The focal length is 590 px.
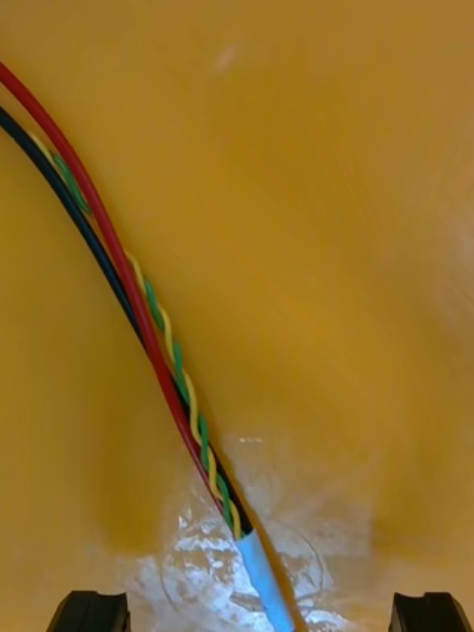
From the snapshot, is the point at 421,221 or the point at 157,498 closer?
the point at 421,221

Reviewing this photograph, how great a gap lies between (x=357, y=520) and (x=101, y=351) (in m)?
0.056

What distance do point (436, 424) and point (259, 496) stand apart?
34 millimetres

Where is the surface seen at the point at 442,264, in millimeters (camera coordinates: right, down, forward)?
(32, -8, 89)

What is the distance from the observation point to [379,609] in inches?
4.52

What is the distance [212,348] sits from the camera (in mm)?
97

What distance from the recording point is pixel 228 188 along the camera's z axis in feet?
0.288

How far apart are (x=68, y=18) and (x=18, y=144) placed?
0.062 ft

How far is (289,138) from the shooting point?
0.278 ft

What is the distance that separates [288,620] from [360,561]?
0.063ft

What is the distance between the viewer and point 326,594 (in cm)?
11.4

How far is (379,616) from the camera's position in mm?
115

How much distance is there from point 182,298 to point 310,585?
0.063 metres

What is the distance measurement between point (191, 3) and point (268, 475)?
76 mm

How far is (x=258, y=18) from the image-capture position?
0.260ft

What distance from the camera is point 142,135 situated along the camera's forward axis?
8.6 cm

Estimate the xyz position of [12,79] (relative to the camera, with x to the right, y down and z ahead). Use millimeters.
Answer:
(-32, -34, 84)

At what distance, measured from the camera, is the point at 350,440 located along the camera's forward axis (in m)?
0.101

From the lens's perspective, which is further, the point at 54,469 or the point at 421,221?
the point at 54,469

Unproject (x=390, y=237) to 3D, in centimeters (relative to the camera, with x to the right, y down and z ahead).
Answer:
(2.3, -1.2, 8.8)

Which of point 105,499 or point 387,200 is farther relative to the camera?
point 105,499
